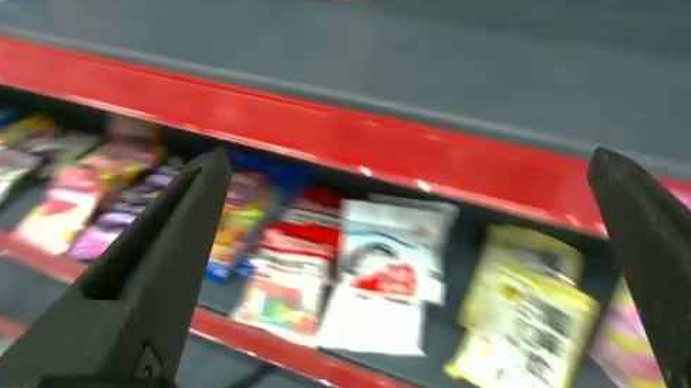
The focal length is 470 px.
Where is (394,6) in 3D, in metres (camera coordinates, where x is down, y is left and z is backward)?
(-0.170, -0.046, -0.420)

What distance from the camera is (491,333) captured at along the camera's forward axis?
1.987 ft

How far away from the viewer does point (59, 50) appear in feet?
1.323

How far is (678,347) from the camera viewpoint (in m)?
0.085

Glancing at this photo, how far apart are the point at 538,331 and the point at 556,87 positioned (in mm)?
405

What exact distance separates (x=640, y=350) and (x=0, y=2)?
0.762 m

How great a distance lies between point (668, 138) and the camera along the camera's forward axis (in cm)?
26.4

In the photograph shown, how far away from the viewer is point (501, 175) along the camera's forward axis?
0.277m

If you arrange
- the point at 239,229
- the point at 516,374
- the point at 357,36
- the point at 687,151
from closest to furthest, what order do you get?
the point at 687,151, the point at 357,36, the point at 516,374, the point at 239,229

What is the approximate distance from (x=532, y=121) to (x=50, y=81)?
1.293 ft

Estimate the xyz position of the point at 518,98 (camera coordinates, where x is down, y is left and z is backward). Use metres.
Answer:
(-0.062, -0.114, -0.300)

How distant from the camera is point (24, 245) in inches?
31.88

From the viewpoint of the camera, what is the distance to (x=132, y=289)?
3.28 inches

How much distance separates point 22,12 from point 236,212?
1.315 feet

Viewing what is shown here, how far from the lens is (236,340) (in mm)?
683

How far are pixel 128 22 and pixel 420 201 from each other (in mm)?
472

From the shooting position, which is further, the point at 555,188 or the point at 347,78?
the point at 347,78

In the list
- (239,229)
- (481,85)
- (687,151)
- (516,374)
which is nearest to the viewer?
(687,151)

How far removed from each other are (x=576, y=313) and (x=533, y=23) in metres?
0.418

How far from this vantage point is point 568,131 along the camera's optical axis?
271 mm

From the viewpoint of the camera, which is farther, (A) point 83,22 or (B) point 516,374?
(B) point 516,374

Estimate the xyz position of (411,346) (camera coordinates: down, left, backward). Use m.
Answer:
(0.199, -0.089, -0.617)

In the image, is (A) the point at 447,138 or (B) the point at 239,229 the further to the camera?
(B) the point at 239,229
